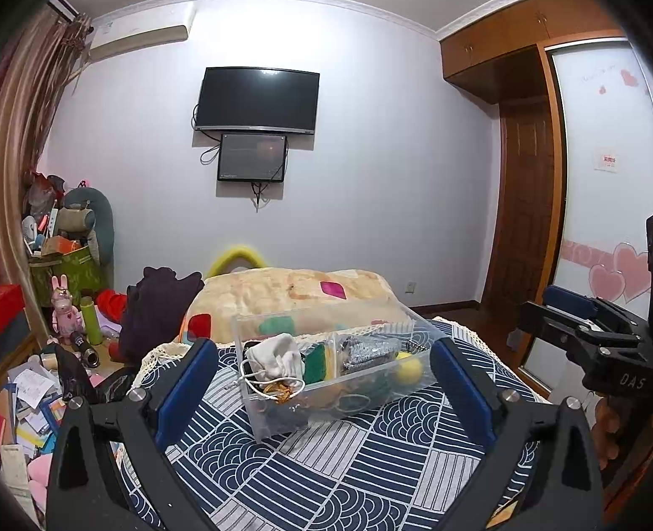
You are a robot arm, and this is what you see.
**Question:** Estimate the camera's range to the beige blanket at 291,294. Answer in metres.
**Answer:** It's roughly 0.793 m from the lens.

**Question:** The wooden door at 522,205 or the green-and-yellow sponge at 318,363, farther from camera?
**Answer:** The wooden door.

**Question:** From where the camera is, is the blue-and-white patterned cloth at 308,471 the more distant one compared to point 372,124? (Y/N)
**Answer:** N.

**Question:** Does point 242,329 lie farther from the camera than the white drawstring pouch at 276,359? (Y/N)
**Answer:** Y.

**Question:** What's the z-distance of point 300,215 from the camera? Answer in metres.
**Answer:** It's about 1.594 m away.

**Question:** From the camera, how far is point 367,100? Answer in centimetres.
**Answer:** 148.3 cm or so.

